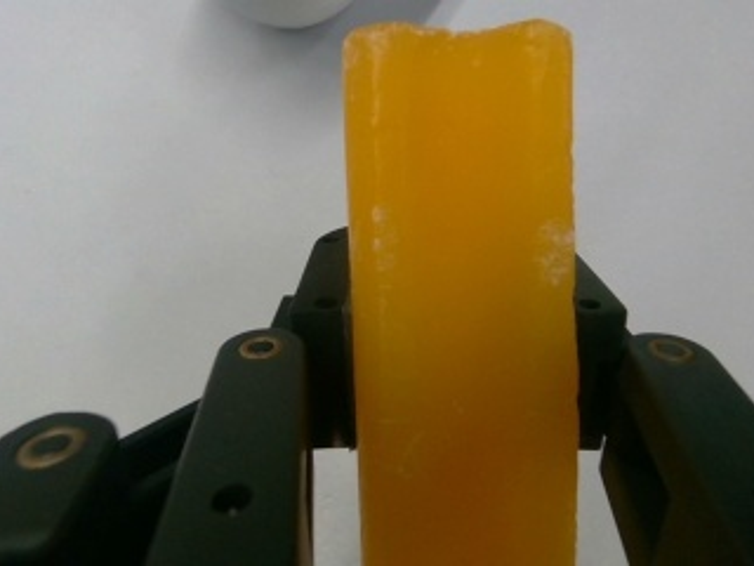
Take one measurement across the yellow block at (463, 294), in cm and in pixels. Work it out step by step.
True size ≈ 3.3 cm
Opposite edges: (351, 297), (570, 292)
Apparent size = sqrt((570 - 351)^2 + (297 - 292)^2) = 219 px
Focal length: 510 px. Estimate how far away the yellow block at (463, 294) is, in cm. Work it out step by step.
Distance from the camera = focal length * true size / apparent size = 510 * 3.3 / 219 = 7.7 cm
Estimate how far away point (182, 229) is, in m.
0.212
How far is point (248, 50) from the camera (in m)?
0.222
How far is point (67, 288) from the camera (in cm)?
21.1
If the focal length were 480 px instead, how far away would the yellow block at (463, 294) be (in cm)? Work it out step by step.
Distance from the camera = focal length * true size / apparent size = 480 * 3.3 / 219 = 7.2 cm
